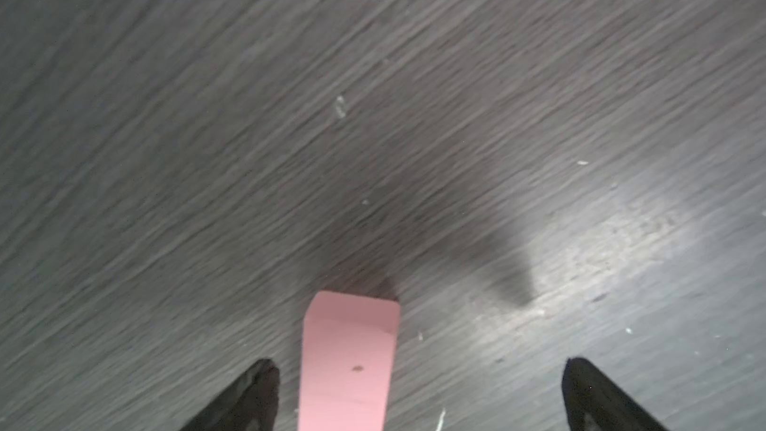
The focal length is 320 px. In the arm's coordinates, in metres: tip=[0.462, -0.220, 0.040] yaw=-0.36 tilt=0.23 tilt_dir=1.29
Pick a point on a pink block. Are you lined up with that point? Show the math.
Pink block: pixel (346, 389)
Where the gripper would land: (415, 339)
Error right in the picture ≈ -0.021 m
Error up in the picture ≈ -0.004 m
Picture right, in the arm's axes = (cos(yaw), sin(yaw)) = (cos(-0.36), sin(-0.36)) = (0.936, -0.352)
Picture up, in the arm's axes = (-sin(yaw), cos(yaw)) = (0.352, 0.936)
Move = error right × picture right + error up × picture up = -0.021 × (0.936, -0.352) + (-0.004) × (0.352, 0.936) = (-0.021, 0.004) m
New position = tip + move = (0.462, -0.220) + (-0.021, 0.004) = (0.441, -0.216) m
Length of the move = √((-0.021)² + 0.004²) = 0.021 m
Lined up (within 0.02 m)? 0.021 ≥ 0.02, so no
